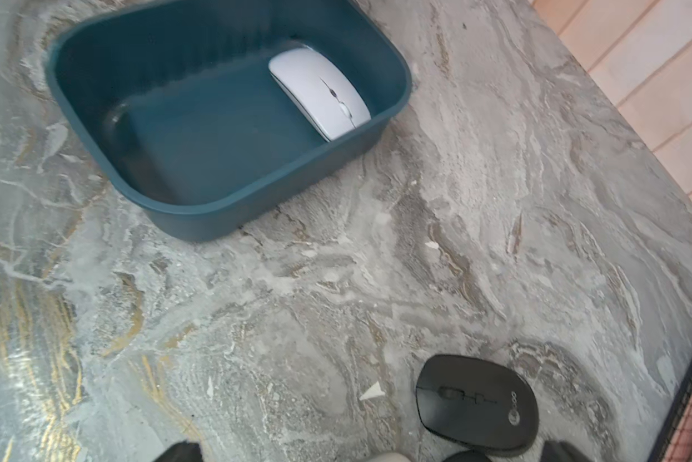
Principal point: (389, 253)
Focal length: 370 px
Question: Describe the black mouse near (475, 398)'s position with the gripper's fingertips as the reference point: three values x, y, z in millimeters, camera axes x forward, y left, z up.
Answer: (169, -70, -48)

